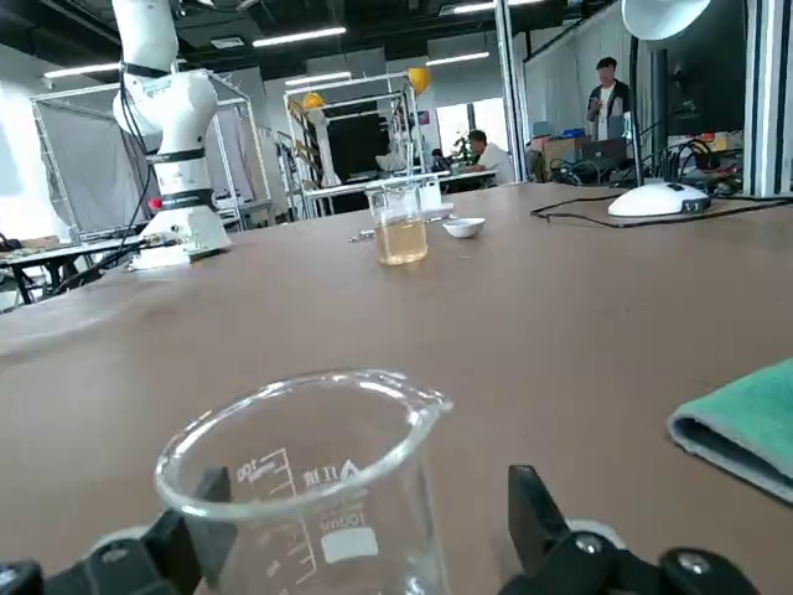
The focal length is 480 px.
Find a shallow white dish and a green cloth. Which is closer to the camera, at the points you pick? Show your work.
Shallow white dish: at (461, 228), depth ≈ 74.8 cm
Green cloth: at (739, 427), depth ≈ 17.6 cm
Comparison: 17.6 < 74.8
Closer: green cloth
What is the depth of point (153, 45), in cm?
103.1
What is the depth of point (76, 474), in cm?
24.3
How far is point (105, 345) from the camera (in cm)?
48.2
